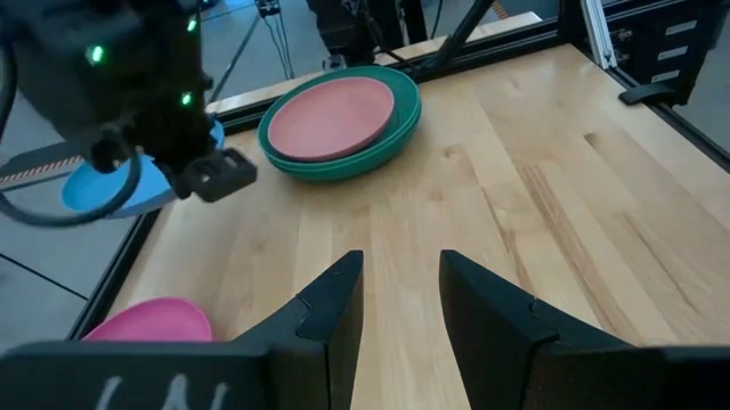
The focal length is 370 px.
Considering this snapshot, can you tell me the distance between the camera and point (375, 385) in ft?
1.024

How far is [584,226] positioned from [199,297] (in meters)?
0.433

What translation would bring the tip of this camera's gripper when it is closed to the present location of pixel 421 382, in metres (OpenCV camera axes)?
(0.034, 0.124, 0.195)

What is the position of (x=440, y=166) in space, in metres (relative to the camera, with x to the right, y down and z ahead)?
(0.097, -0.057, 0.493)

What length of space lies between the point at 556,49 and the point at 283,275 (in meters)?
0.590

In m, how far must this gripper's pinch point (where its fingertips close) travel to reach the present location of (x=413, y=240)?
0.307

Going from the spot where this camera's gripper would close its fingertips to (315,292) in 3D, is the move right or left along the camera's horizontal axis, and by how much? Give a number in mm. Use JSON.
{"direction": "left", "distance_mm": 21}

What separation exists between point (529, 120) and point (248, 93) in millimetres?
636

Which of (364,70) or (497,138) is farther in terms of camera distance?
(364,70)

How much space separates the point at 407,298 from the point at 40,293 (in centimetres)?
249.7

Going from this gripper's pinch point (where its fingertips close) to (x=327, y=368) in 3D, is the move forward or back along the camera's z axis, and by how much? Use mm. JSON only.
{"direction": "back", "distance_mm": 51}

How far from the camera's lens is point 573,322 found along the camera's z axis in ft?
0.212

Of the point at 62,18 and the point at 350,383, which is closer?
the point at 350,383

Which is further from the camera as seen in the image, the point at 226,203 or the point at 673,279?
the point at 226,203

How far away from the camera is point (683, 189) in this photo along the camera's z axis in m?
0.368

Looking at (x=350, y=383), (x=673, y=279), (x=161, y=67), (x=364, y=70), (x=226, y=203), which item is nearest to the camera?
(x=350, y=383)

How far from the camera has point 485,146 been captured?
49.8 cm

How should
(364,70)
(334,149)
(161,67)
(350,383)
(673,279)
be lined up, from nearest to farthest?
(350,383)
(161,67)
(673,279)
(334,149)
(364,70)

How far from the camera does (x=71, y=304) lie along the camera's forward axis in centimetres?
188.5

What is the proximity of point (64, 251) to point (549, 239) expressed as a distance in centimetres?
288.4

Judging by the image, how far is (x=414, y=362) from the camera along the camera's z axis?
0.316 m

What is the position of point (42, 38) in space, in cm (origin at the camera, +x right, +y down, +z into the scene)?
(-16.8, -8.8, 18.9)

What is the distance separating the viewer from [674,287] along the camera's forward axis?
0.995 feet

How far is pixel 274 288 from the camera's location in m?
0.418

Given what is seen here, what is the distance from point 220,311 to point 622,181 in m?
0.464

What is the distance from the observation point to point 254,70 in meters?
3.600

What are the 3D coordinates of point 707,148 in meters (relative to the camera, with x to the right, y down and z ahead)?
(0.370, -0.066, 0.398)
